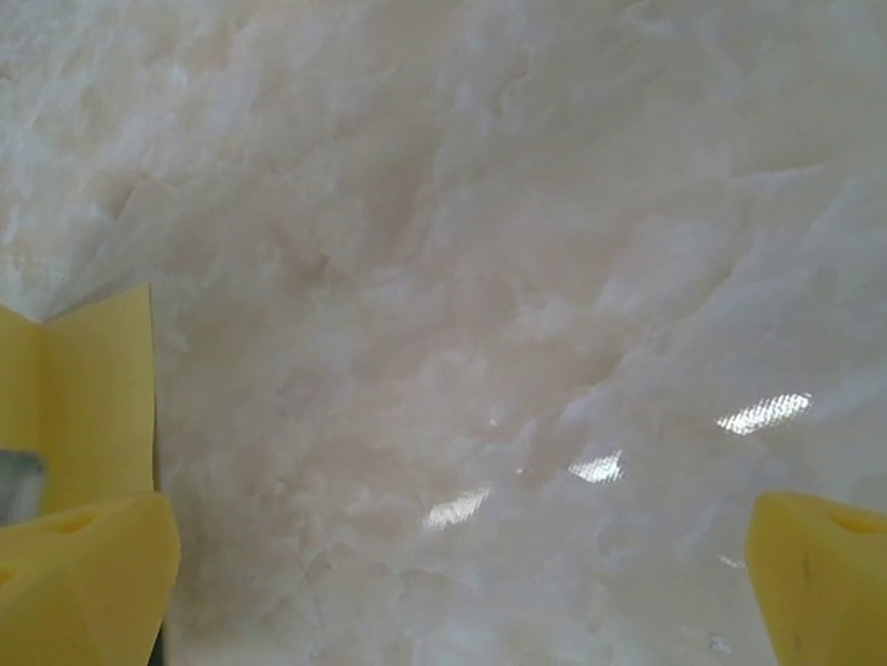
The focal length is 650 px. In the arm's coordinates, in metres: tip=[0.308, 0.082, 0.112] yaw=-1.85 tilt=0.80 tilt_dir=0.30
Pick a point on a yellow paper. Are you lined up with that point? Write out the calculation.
Yellow paper: at (59, 387)
Where the gripper would land if it went straight down: (639, 463)
Offset right in the image ~ -0.285 m
Offset up in the image ~ 0.025 m
Image right, in the arm's axes = (cos(yaw), sin(yaw)) = (cos(-1.85), sin(-1.85)) = (-0.276, -0.961)
Image up, in the arm's axes = (-sin(yaw), cos(yaw)) = (0.961, -0.276)
Move = offset right * image right + offset up * image up = -0.285 * (-0.276, -0.961) + 0.025 * (0.961, -0.276) = (0.103, 0.267) m
Goal = tip + move = (0.308, 0.082) + (0.103, 0.267) = (0.411, 0.349) m
Distance to move = sqrt(0.103**2 + 0.267**2) = 0.286 m
Lined up (within 0.02 m)? 0.286 >= 0.02, so no
